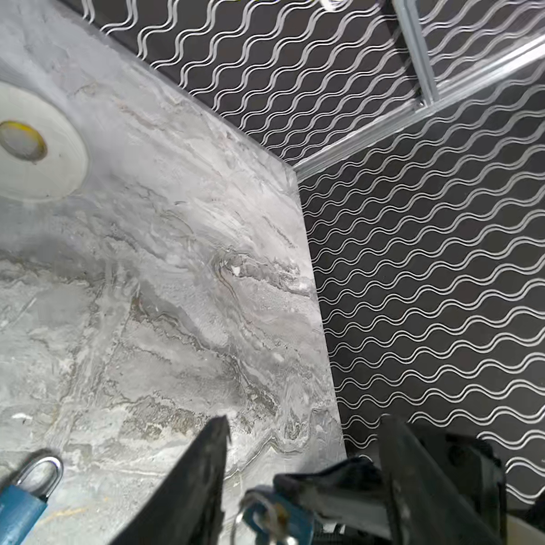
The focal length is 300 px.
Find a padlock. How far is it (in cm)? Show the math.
Position in the image: (2, 527)
Edge pixels: (2, 491), (37, 519)
Span in pixels = sqrt((37 - 2)^2 + (519 - 491)^2) = 45 px
Physical span: about 3.5 cm
Distance from the camera = focal length * physical span / span in pixels = 300 * 3.5 / 45 = 23.3 cm
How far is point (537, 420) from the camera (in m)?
0.547
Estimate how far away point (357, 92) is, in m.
0.704
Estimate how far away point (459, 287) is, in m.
0.654
